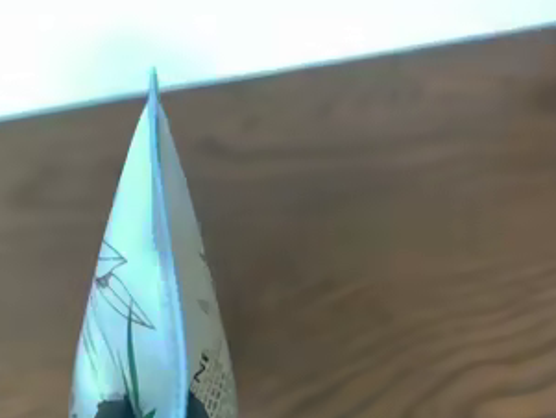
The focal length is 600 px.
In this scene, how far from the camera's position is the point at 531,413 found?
448mm

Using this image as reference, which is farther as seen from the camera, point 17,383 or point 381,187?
point 381,187

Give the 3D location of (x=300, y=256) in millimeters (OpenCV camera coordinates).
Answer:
(15, 38, 489)

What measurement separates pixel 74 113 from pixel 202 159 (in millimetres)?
129

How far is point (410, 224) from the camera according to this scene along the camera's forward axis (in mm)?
521

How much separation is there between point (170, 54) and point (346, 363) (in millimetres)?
289

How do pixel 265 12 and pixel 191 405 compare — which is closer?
pixel 191 405

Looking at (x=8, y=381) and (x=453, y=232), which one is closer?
(x=8, y=381)

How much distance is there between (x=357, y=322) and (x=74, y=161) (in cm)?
26.9

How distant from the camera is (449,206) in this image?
538mm

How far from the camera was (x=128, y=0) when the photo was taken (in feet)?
1.471

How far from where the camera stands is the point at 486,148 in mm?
579

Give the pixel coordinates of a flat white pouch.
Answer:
(161, 267)

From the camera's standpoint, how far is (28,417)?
38.4 centimetres

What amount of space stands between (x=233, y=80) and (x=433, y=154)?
19.2cm

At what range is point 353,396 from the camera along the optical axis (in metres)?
0.433

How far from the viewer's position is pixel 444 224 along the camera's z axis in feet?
1.726

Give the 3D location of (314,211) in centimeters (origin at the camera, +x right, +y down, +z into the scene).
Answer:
(2.8, 0.3, 51.4)
